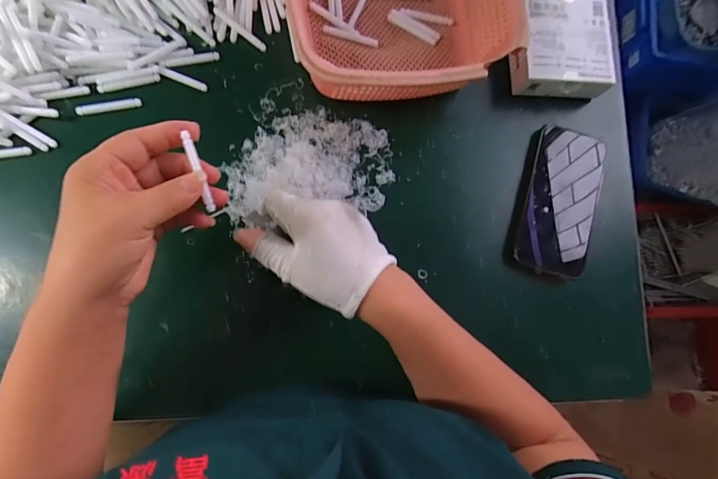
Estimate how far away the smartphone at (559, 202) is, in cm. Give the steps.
Edge pixels: (575, 131), (545, 274)
Actual size across the view ≈ 15.5 cm
Size in pixels = √((575 − 545)² + (274 − 131)²) = 146 px
Focal length ≈ 380 px
Distance from the camera = focal length × actual size ÷ size in pixels = 380 × 15.5 ÷ 146 = 40.3 cm
